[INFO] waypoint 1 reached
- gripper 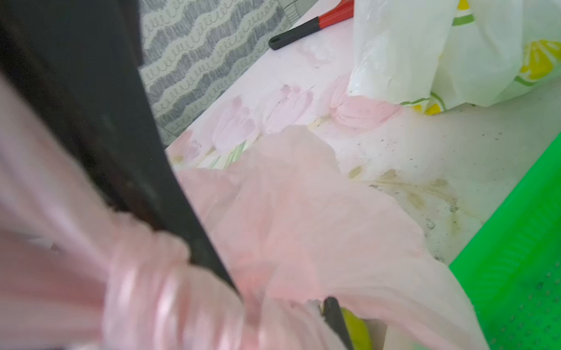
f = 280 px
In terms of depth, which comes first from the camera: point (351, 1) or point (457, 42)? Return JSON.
{"result": "point (457, 42)"}

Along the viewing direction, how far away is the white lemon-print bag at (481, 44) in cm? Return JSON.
{"result_cm": 22.1}

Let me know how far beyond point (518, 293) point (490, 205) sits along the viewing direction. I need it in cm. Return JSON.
{"result_cm": 3.5}

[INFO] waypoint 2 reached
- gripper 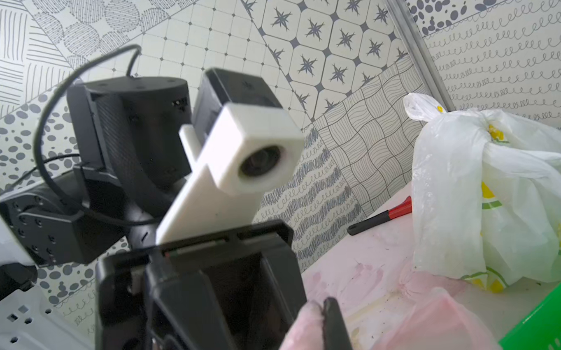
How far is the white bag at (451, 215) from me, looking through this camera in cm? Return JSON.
{"result_cm": 31.9}

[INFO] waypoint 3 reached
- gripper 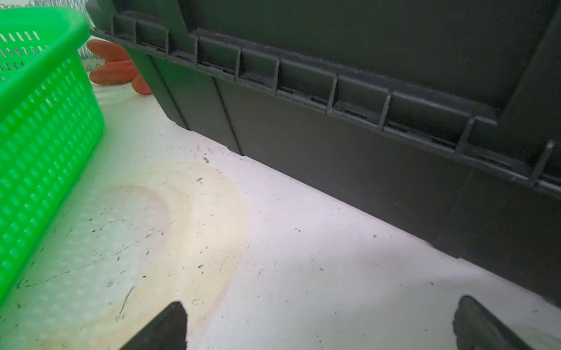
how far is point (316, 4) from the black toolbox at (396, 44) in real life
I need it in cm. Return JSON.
{"result_cm": 3.8}

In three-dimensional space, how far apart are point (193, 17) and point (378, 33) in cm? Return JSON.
{"result_cm": 11.3}

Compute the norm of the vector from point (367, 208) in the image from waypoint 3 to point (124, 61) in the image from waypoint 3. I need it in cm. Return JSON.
{"result_cm": 34.1}

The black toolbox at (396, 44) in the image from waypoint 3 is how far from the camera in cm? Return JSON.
{"result_cm": 10.4}

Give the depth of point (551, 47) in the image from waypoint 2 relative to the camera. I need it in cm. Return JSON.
{"result_cm": 38.7}

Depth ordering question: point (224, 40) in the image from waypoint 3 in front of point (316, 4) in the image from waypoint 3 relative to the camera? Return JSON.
{"result": false}

